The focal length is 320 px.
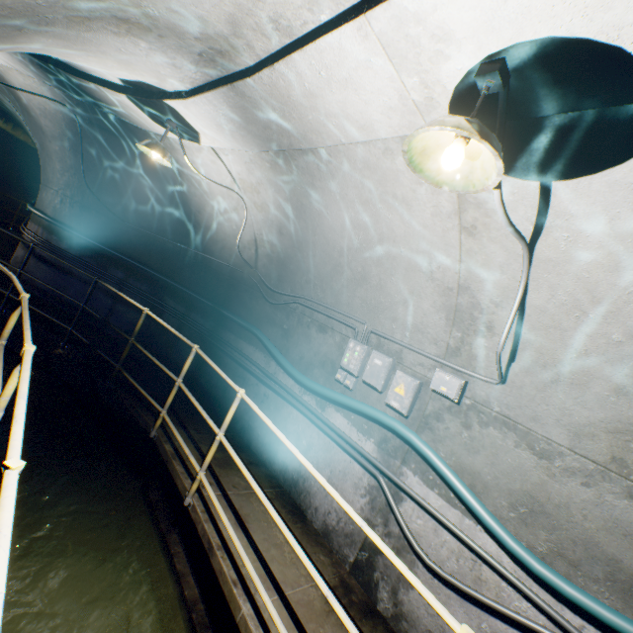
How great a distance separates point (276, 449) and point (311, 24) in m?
4.64

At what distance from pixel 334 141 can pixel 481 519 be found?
347cm

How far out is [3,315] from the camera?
18.4ft

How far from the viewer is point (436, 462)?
3008 mm

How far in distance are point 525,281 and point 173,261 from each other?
6299 mm

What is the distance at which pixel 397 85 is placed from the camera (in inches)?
74.5

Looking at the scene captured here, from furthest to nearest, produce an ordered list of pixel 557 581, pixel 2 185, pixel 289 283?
pixel 2 185, pixel 289 283, pixel 557 581

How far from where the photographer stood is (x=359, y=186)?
327 cm

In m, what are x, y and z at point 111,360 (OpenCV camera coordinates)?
(-3.21, 0.69, 4.95)

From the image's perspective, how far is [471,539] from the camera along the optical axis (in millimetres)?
2719

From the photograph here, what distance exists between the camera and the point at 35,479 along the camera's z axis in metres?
3.85

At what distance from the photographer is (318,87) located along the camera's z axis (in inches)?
87.6

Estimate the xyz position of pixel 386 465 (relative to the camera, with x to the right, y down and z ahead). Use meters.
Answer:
(0.77, 1.64, 3.50)

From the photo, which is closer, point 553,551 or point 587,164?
point 587,164

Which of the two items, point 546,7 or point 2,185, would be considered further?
point 2,185

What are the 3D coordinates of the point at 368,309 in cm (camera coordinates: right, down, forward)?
(66, -9, 403)

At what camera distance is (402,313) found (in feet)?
11.9

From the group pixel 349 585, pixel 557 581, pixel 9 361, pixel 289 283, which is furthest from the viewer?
pixel 9 361

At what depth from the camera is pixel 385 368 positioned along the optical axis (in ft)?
12.0

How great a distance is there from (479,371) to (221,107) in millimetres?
3611

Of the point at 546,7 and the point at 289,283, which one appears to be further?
the point at 289,283

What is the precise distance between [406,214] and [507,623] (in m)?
3.49

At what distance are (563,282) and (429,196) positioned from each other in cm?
121
